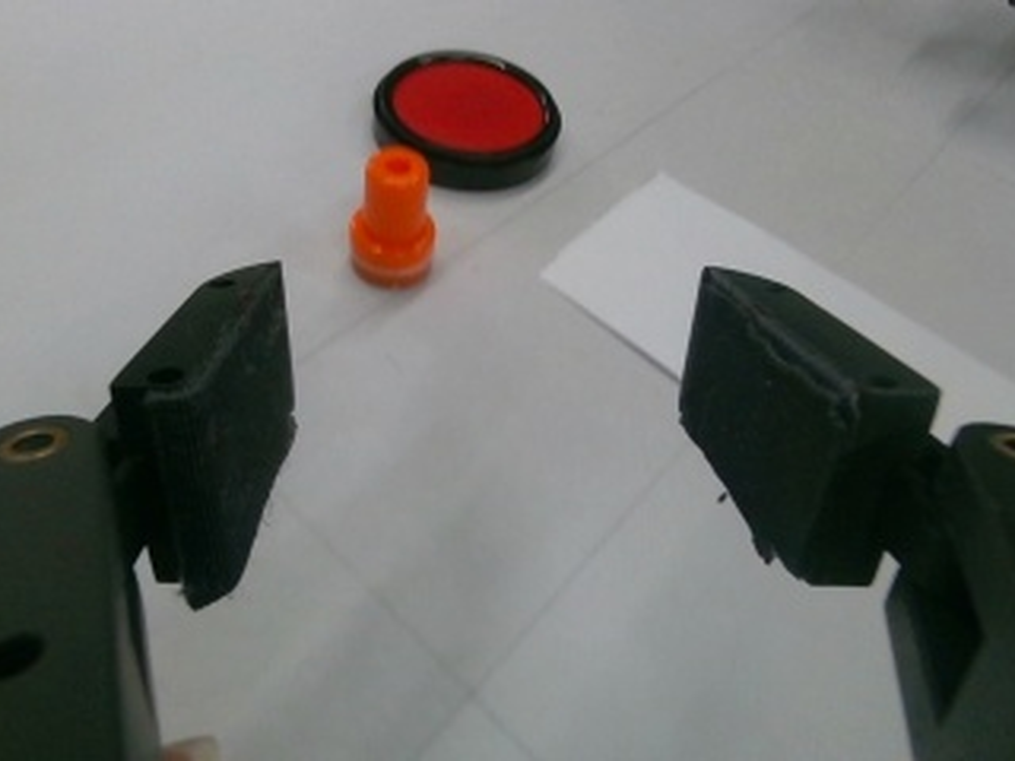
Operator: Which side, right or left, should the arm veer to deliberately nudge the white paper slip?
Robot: Right.
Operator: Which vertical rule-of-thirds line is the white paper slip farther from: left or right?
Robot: Left.
